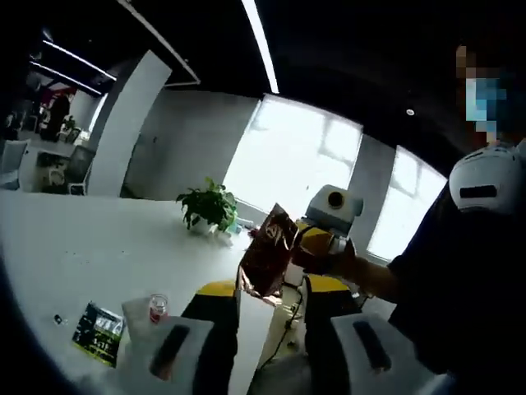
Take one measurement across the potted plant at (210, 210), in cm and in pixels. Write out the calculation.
Real span ~ 32.6 cm
Edge pixels: (196, 189), (223, 231)
Span in pixels = sqrt((223 - 196)**2 + (231 - 189)**2) = 50 px
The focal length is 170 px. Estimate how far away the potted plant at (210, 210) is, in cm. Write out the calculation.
Distance from the camera = focal length * real span / span in pixels = 170 * 32.6 / 50 = 110.8 cm
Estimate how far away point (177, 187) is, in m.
2.708
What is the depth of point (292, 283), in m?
2.403
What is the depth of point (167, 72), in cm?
207.3
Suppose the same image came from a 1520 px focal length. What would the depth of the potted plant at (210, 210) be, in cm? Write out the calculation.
Distance from the camera = focal length * real span / span in pixels = 1520 * 32.6 / 50 = 991.0 cm
